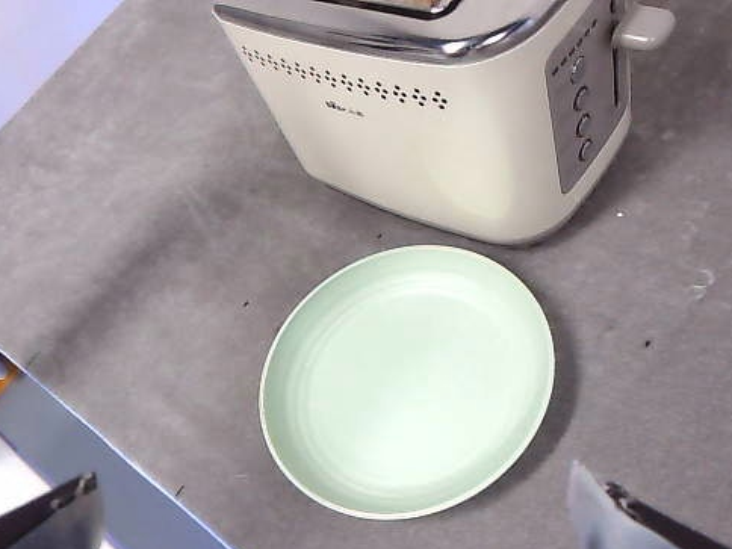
How far should the plate at pixel 407,378 move left/right, up/down and forward/back, in the camera's frame, to reach where the toaster at pixel 474,117 is? Use cm. A rough figure will do. Answer: 3 centimeters to the right, 15 centimeters up, 9 centimeters back
Is the plate at pixel 407,378 narrow enough for fingers limited to a 15 centimeters opening? (yes/no) Answer: no
